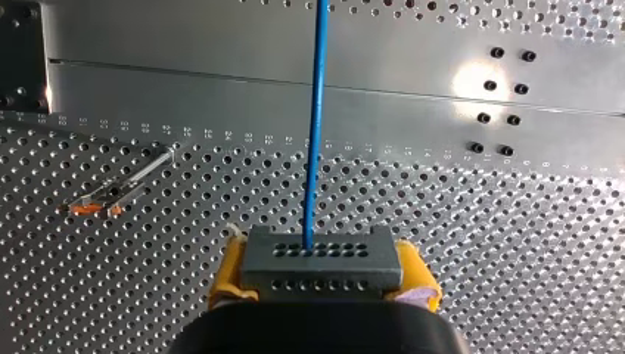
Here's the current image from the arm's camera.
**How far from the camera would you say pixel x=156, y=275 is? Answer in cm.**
I'd estimate 48.3 centimeters.

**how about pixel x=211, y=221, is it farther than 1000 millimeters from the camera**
no

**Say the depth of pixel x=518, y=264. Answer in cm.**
Around 48.3 centimeters.

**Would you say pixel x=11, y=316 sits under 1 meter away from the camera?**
yes

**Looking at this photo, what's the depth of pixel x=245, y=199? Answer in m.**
I'd say 0.461 meters.

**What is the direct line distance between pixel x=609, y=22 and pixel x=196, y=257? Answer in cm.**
That's roughly 46.4 centimeters.

